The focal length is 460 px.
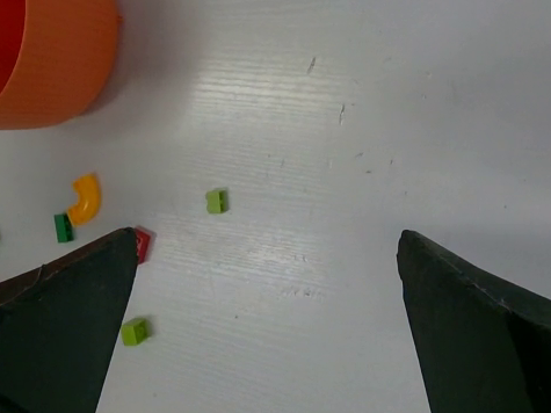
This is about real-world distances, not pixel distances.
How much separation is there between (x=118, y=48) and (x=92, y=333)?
0.27m

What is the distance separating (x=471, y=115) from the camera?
0.844 feet

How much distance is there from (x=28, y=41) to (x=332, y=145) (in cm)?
18.5

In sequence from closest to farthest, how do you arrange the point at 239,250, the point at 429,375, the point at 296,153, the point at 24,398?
1. the point at 24,398
2. the point at 429,375
3. the point at 296,153
4. the point at 239,250

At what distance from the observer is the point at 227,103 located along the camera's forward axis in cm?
31.1

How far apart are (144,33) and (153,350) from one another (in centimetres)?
24.3

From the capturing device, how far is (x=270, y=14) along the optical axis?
29.0 centimetres

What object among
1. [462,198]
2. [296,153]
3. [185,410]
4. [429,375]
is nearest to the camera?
[429,375]

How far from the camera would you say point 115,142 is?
34.9cm

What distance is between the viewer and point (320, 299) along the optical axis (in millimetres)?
309

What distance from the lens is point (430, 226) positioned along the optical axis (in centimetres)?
27.6

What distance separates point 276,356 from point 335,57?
208mm

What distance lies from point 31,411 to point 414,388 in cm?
25.8

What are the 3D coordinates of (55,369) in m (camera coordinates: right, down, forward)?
(-0.048, 0.035, 0.100)

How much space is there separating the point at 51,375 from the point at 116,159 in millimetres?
273

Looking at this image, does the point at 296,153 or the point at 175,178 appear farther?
the point at 175,178

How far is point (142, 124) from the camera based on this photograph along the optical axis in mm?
338

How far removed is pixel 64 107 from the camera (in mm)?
305

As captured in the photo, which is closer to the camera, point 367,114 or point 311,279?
point 367,114

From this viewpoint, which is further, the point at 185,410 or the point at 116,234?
the point at 185,410

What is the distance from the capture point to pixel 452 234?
272 mm

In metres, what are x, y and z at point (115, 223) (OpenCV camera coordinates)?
(-0.126, 0.013, 0.361)

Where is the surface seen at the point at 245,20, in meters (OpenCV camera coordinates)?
(-0.020, -0.124, 0.297)
